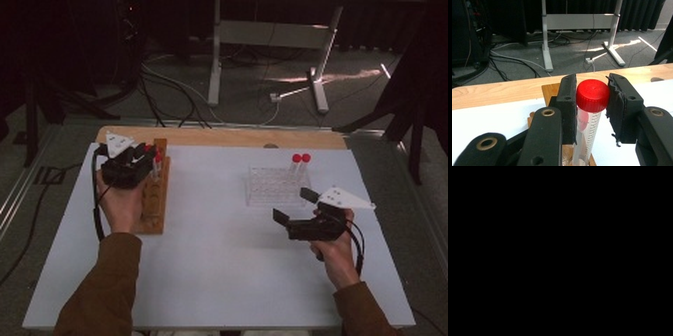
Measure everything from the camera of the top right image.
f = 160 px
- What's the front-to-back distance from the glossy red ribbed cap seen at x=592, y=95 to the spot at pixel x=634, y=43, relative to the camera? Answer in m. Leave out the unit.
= 1.9
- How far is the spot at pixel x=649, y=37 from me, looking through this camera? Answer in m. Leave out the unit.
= 2.1
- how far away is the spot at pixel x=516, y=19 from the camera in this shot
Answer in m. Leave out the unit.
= 1.5
